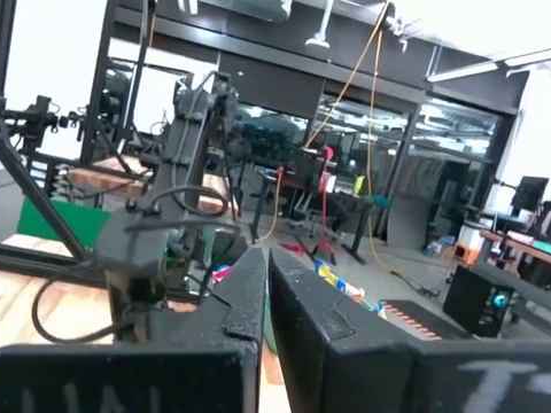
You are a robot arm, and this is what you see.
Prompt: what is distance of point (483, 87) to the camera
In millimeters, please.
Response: 5176 mm

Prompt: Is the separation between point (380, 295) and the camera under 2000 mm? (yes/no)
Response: no

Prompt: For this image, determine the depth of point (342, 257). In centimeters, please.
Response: 459.1 cm

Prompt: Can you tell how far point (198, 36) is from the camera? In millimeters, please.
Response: 4649 mm

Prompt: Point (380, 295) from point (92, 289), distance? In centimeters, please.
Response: 325.6 cm

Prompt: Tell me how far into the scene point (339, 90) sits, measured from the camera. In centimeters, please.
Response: 496.5 cm

